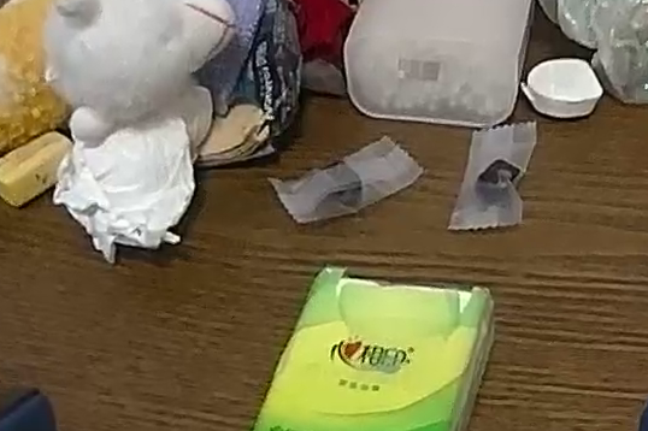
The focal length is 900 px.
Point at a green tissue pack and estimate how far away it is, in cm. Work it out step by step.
Position in the image: (367, 395)
Endpoints: (277, 365), (471, 413)
Size in pixels = sqrt((471 - 277)**2 + (413 - 365)**2) = 200 px
Physical size ~ 5.2 cm
Distance = focal length * physical size / size in pixels = 900 * 5.2 / 200 = 23.4 cm
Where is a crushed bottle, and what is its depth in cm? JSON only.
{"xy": [638, 10], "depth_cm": 31.8}
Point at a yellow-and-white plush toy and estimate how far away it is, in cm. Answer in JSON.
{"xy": [71, 70], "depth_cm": 28.0}
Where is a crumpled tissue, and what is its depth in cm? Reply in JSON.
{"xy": [124, 183], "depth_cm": 29.2}
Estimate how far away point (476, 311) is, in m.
0.242
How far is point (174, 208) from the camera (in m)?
0.292
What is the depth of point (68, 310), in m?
0.282
